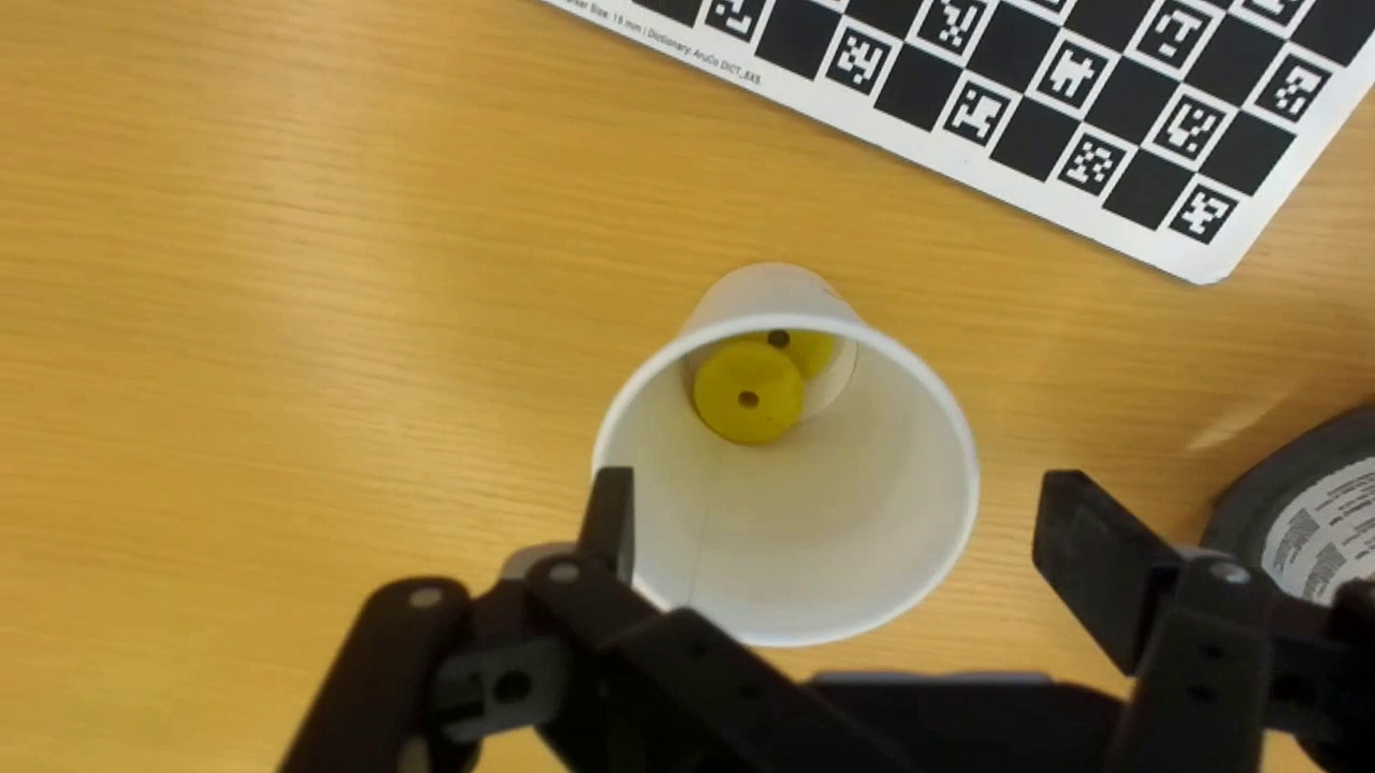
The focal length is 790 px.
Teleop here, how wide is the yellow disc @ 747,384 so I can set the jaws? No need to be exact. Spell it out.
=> Four centimetres
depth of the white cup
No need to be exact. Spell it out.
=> Twenty-three centimetres
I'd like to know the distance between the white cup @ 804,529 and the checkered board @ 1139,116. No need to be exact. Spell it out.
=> Sixteen centimetres
